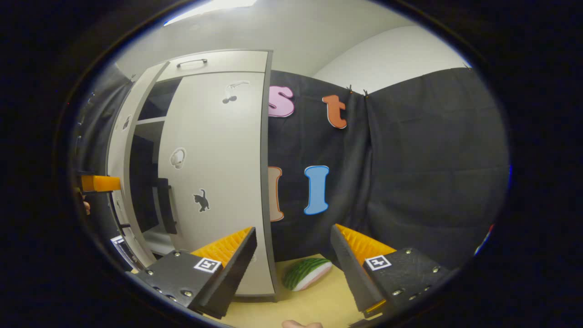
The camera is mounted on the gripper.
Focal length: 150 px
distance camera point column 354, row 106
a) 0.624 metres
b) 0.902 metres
b
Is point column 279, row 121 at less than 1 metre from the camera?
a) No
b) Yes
b
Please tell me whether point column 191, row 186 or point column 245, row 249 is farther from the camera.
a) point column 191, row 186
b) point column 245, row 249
a
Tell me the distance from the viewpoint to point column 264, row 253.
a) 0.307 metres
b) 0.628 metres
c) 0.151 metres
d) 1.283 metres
a
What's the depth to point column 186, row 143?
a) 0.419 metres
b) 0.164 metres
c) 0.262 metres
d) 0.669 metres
c
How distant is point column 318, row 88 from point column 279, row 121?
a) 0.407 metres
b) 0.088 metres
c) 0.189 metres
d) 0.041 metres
a
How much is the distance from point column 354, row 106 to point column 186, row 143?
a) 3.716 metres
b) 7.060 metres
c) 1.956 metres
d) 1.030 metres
d
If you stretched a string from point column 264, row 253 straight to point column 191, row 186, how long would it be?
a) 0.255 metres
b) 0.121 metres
a
